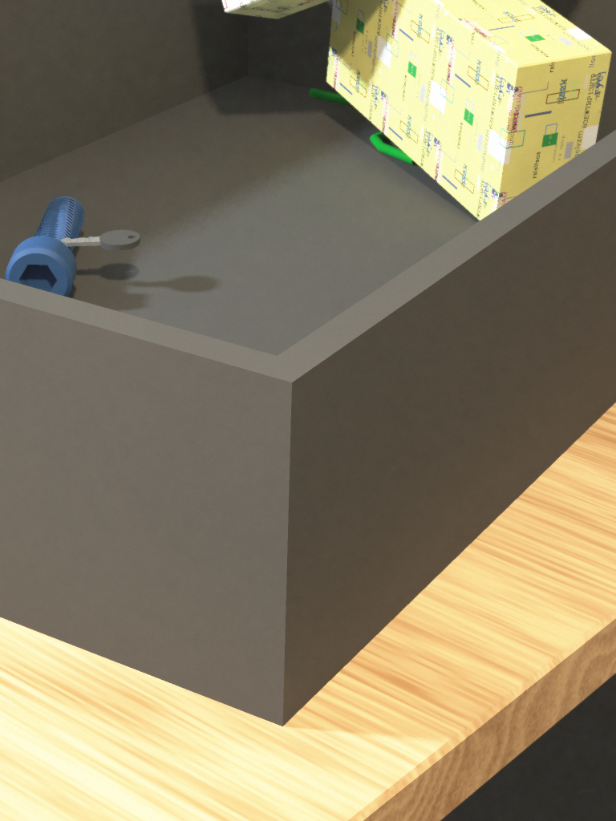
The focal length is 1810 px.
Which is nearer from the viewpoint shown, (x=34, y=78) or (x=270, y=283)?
(x=270, y=283)

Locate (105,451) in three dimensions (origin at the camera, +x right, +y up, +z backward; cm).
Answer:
(-6.3, -1.3, -56.2)

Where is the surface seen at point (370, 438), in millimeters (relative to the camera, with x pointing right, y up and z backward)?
(20, -9, -569)

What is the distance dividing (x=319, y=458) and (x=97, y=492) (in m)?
0.077

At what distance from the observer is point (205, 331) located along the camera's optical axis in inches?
32.55

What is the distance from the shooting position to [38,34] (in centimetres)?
99.3

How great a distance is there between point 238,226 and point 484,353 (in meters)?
0.335

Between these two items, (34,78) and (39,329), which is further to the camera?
(34,78)

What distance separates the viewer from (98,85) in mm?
1053

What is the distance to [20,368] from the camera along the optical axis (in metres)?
0.568

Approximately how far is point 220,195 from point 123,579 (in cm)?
44.3

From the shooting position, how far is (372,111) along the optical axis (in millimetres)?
1037

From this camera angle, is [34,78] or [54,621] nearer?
[54,621]

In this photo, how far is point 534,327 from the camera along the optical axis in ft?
2.202

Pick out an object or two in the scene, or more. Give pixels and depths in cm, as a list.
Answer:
- box (472, 88): 93.4 cm
- key (108, 240): 85.5 cm

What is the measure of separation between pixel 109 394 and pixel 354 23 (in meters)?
0.534

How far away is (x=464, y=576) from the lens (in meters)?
0.650

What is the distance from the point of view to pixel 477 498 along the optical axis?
66.5cm
